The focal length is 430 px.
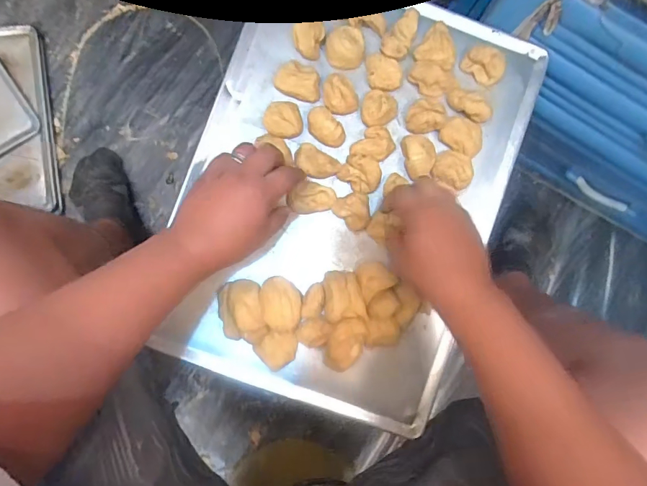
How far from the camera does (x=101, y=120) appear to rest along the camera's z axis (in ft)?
2.539

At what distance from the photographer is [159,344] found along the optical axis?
438 millimetres

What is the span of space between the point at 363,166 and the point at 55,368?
0.327 metres

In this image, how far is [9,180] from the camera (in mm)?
738

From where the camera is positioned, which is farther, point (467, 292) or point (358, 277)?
point (358, 277)

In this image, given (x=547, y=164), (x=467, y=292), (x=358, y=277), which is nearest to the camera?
(x=467, y=292)

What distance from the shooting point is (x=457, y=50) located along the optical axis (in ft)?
1.574

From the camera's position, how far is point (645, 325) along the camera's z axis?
2.652 ft

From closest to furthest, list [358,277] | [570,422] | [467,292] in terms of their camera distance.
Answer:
1. [570,422]
2. [467,292]
3. [358,277]

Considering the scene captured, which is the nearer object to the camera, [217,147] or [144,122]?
[217,147]

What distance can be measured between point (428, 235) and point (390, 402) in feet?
0.679

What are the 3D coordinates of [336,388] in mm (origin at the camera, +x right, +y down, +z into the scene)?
(14, 157, 462)

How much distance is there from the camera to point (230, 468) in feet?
2.441

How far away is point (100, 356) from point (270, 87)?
0.320m

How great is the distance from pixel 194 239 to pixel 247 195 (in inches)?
2.24

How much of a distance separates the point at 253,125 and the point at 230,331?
0.222 meters

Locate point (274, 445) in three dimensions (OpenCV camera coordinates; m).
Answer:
(-0.086, 0.353, 0.744)

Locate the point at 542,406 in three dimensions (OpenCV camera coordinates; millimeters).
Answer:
(150, 112, 294)

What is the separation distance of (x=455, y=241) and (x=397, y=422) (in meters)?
0.223

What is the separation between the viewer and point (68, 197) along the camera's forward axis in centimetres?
75.4

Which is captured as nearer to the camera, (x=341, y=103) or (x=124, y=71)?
(x=341, y=103)

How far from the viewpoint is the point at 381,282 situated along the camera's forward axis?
0.449 meters

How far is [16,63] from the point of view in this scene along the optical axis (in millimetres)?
741
